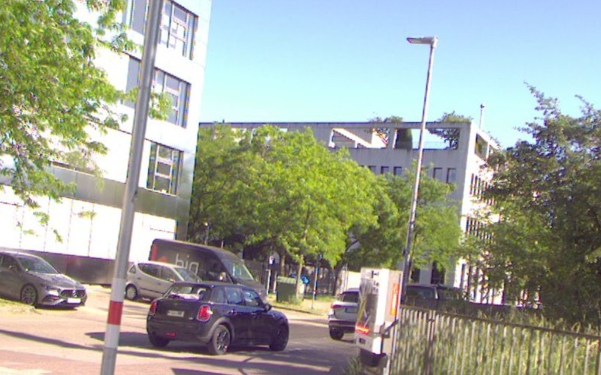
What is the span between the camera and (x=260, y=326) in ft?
53.1

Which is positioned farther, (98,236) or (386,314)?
(98,236)

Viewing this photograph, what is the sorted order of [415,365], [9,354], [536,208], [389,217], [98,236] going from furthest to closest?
1. [389,217]
2. [98,236]
3. [536,208]
4. [9,354]
5. [415,365]

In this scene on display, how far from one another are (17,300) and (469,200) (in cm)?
5946

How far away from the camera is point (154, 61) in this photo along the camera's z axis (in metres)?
3.33

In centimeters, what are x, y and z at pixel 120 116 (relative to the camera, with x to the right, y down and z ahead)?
(-557, -208, 2328)

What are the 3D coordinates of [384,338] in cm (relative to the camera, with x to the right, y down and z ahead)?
(103, 181, 921)

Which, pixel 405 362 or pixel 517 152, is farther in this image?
pixel 517 152

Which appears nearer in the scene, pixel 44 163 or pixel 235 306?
pixel 235 306

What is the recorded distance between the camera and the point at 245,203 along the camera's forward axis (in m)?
45.0

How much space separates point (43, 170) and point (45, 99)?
342 cm

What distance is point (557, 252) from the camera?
14.9 metres

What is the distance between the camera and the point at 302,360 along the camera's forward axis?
1468 cm

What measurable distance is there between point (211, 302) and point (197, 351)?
1.27 metres

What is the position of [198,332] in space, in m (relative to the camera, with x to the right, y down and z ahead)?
(-2.00, 2.74, 14.47)

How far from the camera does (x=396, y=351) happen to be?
9447 mm

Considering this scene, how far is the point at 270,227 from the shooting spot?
1539 inches

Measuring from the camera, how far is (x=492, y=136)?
1397 cm

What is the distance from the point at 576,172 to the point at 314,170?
25.7 metres

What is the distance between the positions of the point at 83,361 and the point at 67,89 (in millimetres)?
9037

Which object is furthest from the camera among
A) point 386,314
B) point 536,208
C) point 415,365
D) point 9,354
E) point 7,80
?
point 7,80

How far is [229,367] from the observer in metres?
12.2

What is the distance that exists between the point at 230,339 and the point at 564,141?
734cm
